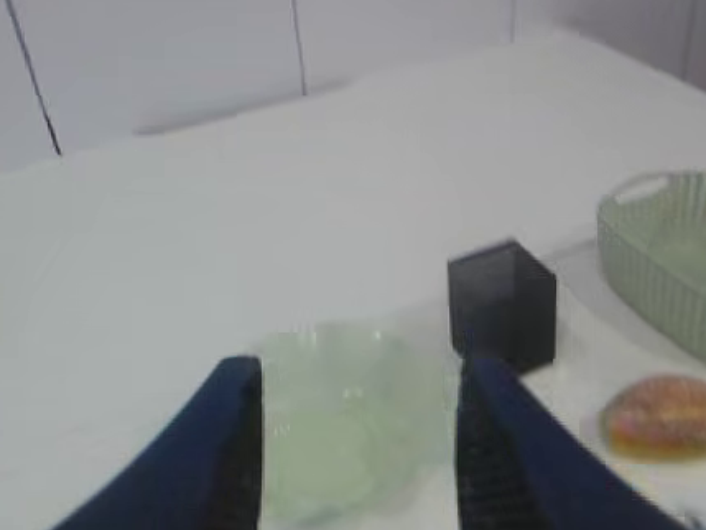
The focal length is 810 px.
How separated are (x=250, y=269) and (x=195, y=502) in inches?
33.62

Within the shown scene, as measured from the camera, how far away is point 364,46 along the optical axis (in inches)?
51.06

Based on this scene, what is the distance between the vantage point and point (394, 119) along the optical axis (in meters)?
1.19

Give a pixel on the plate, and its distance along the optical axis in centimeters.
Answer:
(344, 422), 73.3 centimeters

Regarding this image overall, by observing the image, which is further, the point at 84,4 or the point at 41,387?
the point at 84,4

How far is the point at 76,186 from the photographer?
1121 millimetres

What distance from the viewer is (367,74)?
1.32 meters

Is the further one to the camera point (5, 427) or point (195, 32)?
point (195, 32)

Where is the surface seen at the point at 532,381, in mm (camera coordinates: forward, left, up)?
(753, -163, -105)

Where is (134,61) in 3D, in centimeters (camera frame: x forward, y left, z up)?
(116.6, 32.1, 29.8)

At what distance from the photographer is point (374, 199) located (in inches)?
40.16

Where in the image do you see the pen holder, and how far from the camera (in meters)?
[502,306], 0.705 meters

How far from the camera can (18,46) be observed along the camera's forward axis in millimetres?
1090

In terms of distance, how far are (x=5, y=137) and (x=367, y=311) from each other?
0.65 m

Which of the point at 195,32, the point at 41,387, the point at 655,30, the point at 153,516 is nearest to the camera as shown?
the point at 153,516

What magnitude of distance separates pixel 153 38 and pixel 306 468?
0.72 metres

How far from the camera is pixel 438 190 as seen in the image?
1.02 metres

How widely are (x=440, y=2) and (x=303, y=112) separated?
11.82 inches

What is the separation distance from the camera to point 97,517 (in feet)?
0.26
